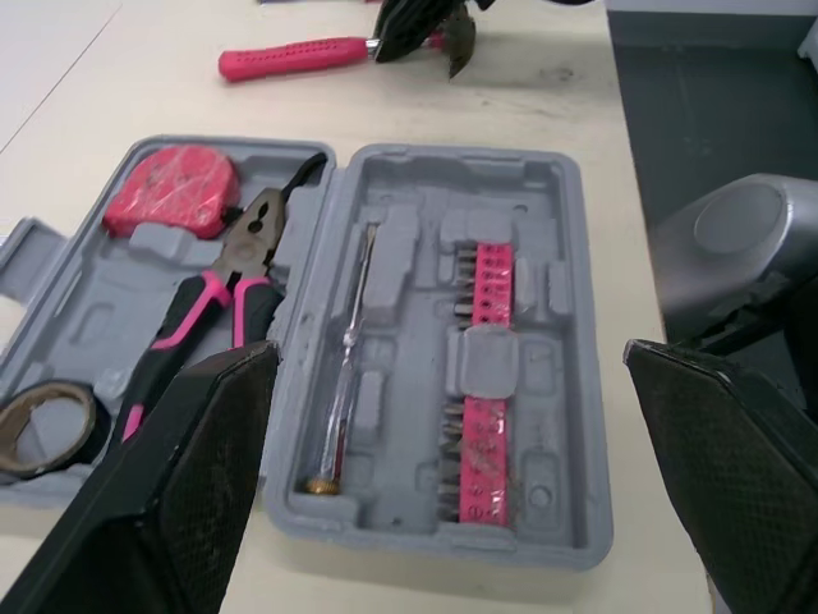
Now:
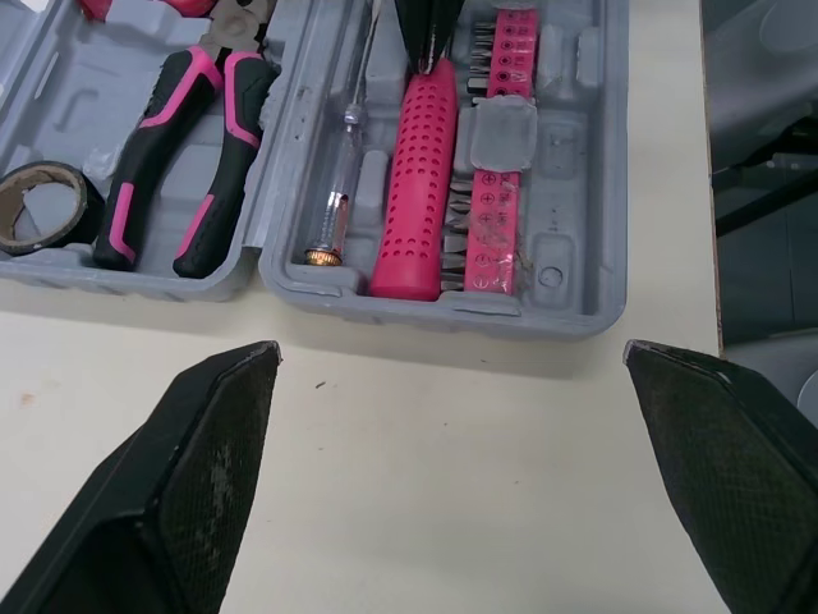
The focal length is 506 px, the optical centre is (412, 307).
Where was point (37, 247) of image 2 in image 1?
[40, 471]
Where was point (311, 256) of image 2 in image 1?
[312, 484]
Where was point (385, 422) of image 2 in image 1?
out of view
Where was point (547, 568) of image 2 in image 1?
out of view
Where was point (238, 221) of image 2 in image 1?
hidden
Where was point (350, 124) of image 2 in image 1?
[349, 347]
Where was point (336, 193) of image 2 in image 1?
[336, 417]
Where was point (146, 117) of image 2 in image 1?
[158, 338]
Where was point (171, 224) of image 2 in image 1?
hidden
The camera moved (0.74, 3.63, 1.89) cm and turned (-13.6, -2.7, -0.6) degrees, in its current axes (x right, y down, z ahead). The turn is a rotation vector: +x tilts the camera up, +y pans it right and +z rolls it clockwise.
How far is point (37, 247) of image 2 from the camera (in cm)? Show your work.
Match in image 1: (40, 471)
Lens distortion: small
Corrected for the turn = (40, 471) rotated by (13.6, 2.7, 0.6) degrees = (90, 339)
Shift in y = 339 - 247 = 92 px
Pixels from centre = 339 - 307 = 32 px
Depth = (focal length · move down - pixels from centre · move ahead) / shift = (506 · 3.63 - 32 · 1.89) / 92 = (1836.78 - 60.48) / 92 = 1776.3 / 92 = 19.3 cm
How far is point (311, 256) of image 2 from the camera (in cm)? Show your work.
Match in image 1: (312, 484)
Lens distortion: small
Corrected for the turn = (312, 484) rotated by (13.6, 2.7, 0.6) degrees = (340, 356)
Shift in y = 356 - 256 = 100 px
Pixels from centre = 356 - 307 = 49 px
Depth = (focal length · move down - pixels from centre · move ahead) / shift = (506 · 3.63 - 49 · 1.89) / 100 = (1836.78 - 92.61) / 100 = 1744.17 / 100 = 17.4 cm
